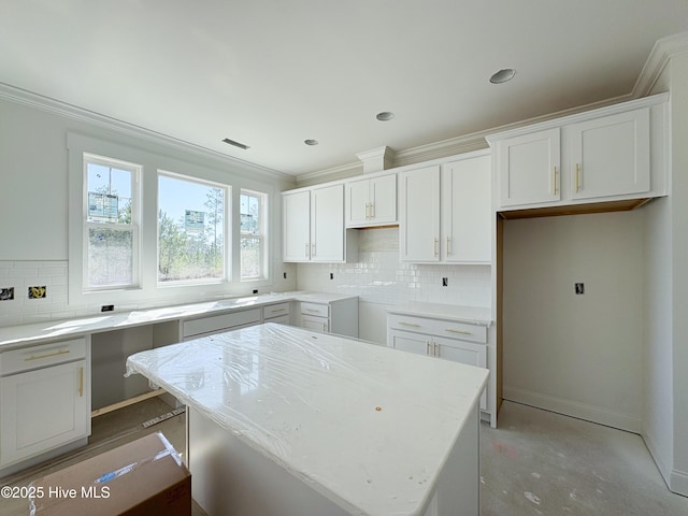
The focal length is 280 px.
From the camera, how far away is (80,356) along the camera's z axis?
7.13ft

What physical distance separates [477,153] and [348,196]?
1575 mm

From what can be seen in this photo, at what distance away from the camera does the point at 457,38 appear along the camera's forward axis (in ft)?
5.66

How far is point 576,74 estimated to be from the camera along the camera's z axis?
207cm

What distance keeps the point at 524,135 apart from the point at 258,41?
6.90ft

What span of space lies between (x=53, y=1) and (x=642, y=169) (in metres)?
3.61

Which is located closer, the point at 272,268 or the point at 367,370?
the point at 367,370

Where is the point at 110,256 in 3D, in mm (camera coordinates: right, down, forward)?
(-2338, -16, 2842)

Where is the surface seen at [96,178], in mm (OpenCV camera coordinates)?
(-2415, -770, 2770)

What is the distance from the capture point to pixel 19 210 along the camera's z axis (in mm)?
2293

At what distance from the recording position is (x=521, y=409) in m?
2.75

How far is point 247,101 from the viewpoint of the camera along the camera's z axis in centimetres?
242

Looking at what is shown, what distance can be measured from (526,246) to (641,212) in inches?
32.9

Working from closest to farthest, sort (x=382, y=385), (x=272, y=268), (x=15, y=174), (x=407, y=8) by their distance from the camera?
(x=382, y=385) → (x=407, y=8) → (x=15, y=174) → (x=272, y=268)

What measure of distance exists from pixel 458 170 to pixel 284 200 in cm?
263

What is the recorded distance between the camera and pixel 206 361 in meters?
1.57

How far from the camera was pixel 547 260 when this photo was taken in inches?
107

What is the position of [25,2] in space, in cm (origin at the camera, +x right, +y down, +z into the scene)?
(-167, -134, 149)

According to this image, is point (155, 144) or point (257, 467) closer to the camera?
point (257, 467)

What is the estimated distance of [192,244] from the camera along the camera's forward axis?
3.48 metres

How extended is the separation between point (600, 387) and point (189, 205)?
15.1 ft

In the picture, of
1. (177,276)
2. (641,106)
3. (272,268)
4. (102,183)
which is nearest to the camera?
(641,106)

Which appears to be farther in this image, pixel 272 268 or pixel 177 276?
pixel 272 268
